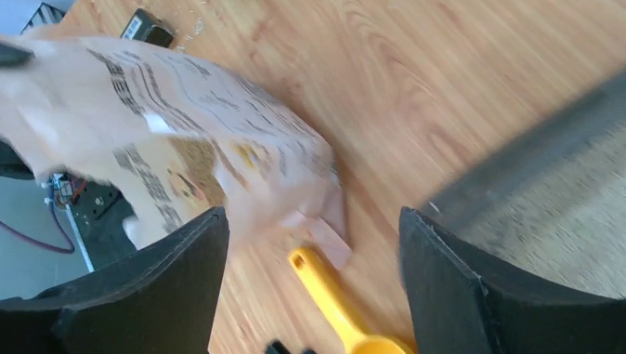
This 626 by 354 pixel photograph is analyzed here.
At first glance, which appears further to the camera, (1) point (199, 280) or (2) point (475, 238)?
(2) point (475, 238)

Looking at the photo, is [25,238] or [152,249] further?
[25,238]

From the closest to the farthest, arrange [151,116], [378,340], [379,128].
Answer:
[151,116]
[378,340]
[379,128]

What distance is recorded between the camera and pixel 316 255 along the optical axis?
0.42m

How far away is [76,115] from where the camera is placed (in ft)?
0.71

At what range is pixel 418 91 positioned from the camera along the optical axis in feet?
1.27

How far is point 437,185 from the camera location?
1.230 ft

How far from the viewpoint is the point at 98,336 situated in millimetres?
63

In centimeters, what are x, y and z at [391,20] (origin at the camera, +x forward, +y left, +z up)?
(40.5, -8.1, 16.0)

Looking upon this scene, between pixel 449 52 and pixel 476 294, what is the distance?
34.7 centimetres

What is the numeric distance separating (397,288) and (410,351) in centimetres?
5.7

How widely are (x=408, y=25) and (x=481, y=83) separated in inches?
3.74

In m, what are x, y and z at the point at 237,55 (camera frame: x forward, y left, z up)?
(0.490, 0.094, 0.151)

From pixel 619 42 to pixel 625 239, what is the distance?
0.518 ft

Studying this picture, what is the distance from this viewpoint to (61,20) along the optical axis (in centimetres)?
66.1

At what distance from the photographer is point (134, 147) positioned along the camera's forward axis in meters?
0.23

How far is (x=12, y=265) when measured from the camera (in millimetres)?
664

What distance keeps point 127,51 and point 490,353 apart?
0.30m

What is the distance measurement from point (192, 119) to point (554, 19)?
31.5 cm

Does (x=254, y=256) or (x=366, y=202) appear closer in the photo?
(x=366, y=202)

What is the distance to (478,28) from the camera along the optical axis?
0.37 metres

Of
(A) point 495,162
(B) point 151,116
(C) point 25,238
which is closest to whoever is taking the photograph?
(B) point 151,116

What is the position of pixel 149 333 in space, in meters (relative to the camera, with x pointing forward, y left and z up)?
(0.081, 0.033, -0.032)
